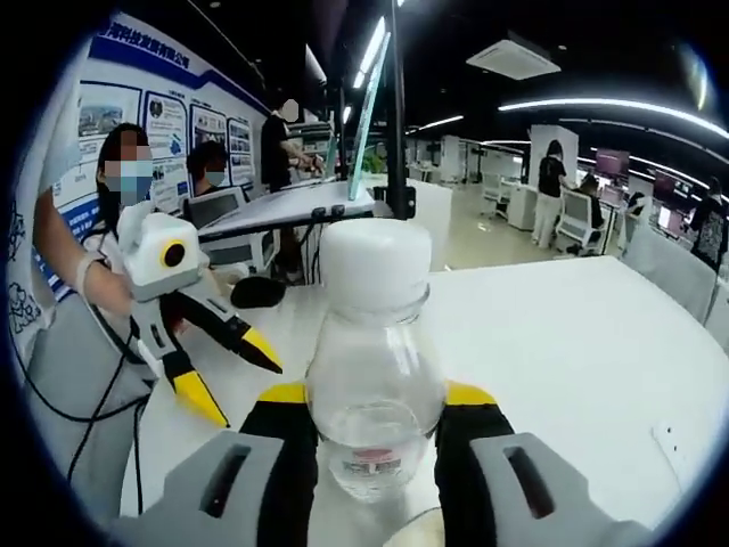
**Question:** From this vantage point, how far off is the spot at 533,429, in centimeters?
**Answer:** 15.5

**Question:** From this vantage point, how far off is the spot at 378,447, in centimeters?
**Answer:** 6.7

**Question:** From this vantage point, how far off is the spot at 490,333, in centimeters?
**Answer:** 28.7

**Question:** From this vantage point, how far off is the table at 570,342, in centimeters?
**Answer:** 24.7

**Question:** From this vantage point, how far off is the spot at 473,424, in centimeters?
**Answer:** 6.5

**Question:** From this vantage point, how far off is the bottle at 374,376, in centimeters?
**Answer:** 6.5

